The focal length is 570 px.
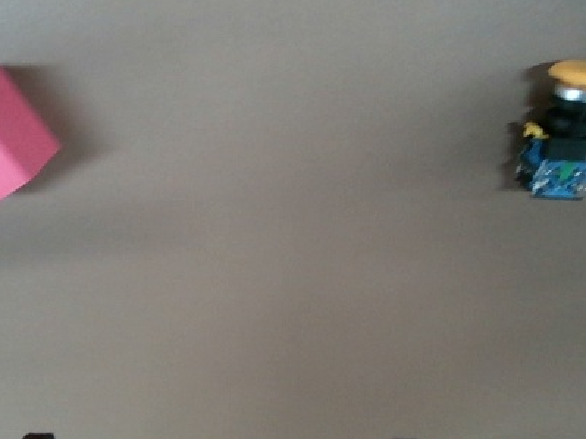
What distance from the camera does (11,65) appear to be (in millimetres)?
329

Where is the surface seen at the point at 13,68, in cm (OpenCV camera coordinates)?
(-16.4, -8.9, 33.0)

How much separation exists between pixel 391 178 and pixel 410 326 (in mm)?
121

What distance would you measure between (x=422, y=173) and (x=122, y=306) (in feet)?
0.747

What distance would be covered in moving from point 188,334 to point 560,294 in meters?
0.274

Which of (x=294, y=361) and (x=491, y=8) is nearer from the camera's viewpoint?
(x=491, y=8)

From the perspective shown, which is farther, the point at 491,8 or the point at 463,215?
the point at 463,215

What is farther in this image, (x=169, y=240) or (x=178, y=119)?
(x=169, y=240)

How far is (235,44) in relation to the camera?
33.4 centimetres

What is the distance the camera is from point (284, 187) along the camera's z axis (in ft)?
1.225

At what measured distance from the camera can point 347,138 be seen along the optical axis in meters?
0.363

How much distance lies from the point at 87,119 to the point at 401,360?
0.287 metres

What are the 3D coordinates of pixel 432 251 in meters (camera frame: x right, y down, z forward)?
(0.097, 0.023, 0.401)

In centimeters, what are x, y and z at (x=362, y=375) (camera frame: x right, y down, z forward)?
(5.4, 12.3, 44.4)

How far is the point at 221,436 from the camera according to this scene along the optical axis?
1.518 feet

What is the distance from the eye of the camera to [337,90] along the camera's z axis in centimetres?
34.9

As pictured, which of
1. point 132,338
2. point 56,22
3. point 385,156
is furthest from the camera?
point 132,338

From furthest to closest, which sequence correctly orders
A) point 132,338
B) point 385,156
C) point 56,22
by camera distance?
1. point 132,338
2. point 385,156
3. point 56,22

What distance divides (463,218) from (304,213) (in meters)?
0.108

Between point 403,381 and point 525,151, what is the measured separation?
0.646 ft

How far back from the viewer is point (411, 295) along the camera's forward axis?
416 millimetres

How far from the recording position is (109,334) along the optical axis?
41.2 cm

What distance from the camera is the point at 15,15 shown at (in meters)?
0.318
